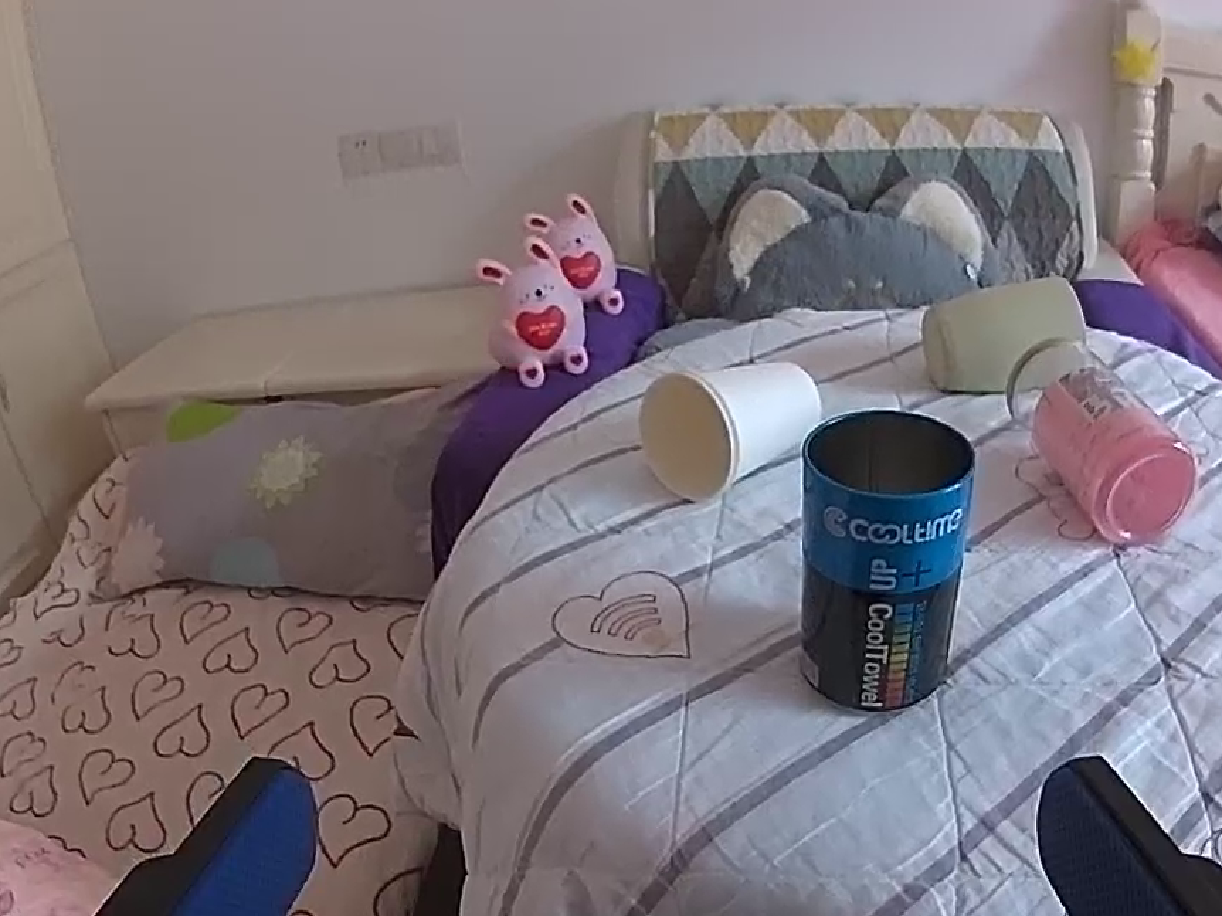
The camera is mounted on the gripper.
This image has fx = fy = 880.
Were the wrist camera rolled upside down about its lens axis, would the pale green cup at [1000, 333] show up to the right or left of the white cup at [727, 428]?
Left.
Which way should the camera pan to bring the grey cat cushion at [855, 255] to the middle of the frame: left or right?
Right.
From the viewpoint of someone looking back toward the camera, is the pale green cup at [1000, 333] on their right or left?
Left.
